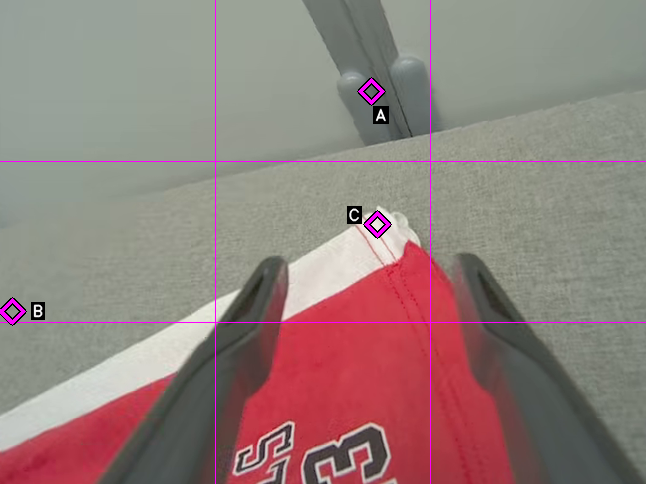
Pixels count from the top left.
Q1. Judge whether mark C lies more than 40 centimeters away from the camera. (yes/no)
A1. no

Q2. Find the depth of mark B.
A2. approximately 29.6 centimeters

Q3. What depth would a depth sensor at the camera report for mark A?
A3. approximately 47.3 centimeters

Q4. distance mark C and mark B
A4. approximately 26.1 centimeters

